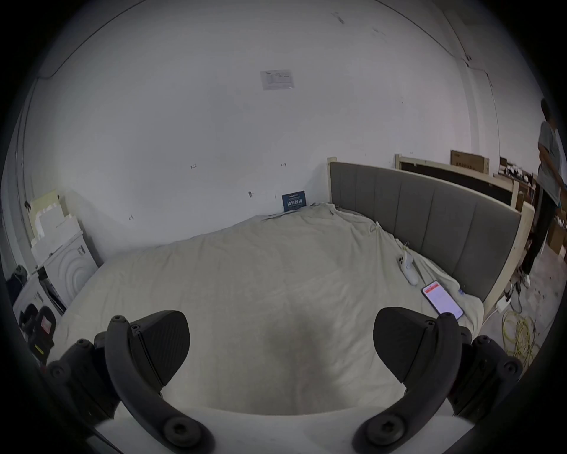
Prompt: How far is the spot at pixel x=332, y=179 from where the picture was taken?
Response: 43.3 in

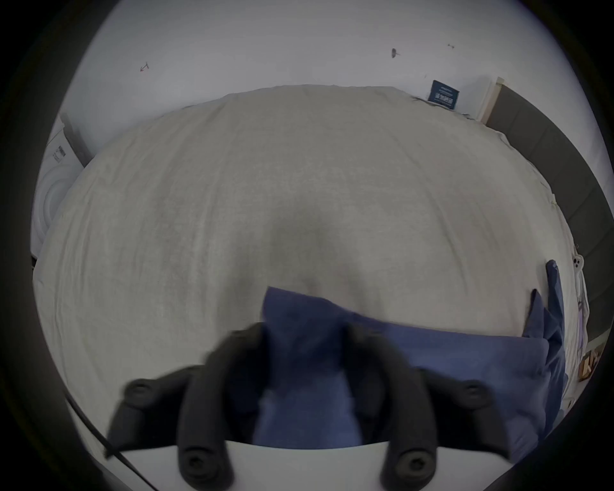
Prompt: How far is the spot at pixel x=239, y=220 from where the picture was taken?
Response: 5.8 in

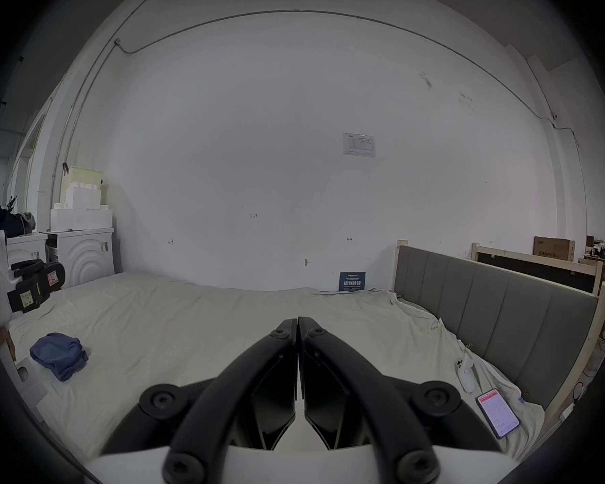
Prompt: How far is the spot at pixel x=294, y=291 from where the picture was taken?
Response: 45.1 in

